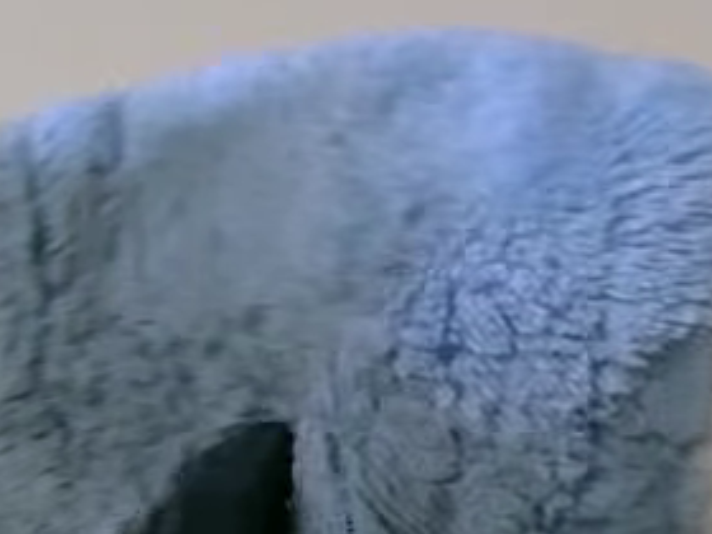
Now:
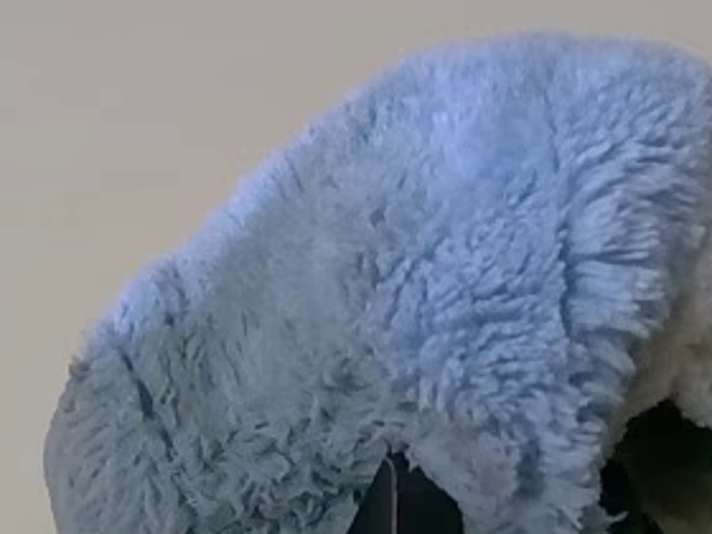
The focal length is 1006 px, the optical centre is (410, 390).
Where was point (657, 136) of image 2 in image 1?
moved
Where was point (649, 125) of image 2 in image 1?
moved
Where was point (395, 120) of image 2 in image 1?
moved
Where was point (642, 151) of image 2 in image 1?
moved
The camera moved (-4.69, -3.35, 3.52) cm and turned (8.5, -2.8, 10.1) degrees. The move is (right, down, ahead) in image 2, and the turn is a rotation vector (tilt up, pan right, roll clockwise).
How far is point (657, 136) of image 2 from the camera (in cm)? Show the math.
Same point in image 1: it moved, so can't triangulate
Estimated depth: about 10.1 cm
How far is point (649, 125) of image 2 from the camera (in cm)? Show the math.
Same point in image 1: it moved, so can't triangulate
Estimated depth: about 10.1 cm
